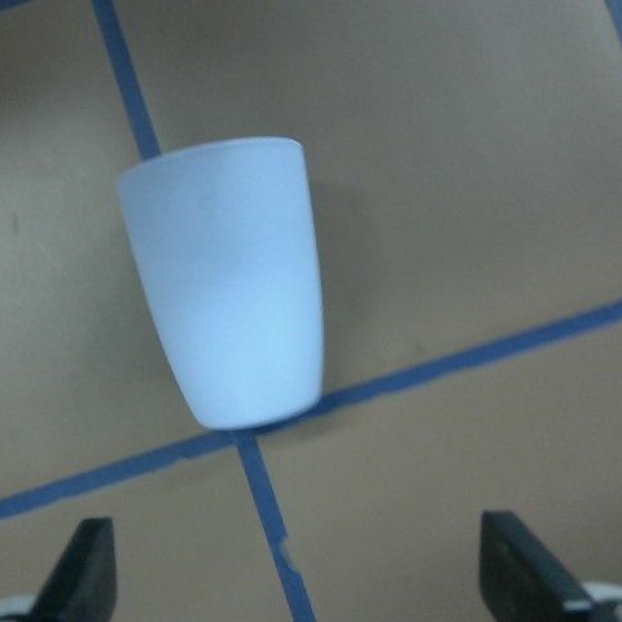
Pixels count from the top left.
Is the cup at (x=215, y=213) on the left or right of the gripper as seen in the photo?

left

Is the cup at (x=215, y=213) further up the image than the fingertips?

yes

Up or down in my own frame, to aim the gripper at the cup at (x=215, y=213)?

up

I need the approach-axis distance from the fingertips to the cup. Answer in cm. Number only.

6.7

